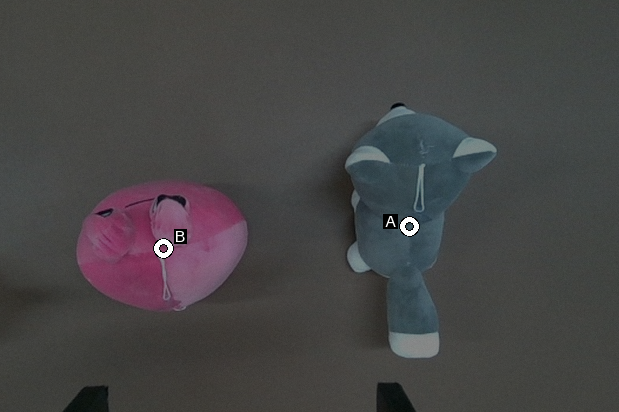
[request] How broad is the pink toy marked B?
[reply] The width of the pink toy marked B is 182 millimetres.
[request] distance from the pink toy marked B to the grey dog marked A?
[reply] The pink toy marked B and the grey dog marked A sit about 252 millimetres from each other.
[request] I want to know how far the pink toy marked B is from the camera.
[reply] Relative to the camera, the pink toy marked B sits at a depth of 439 millimetres.
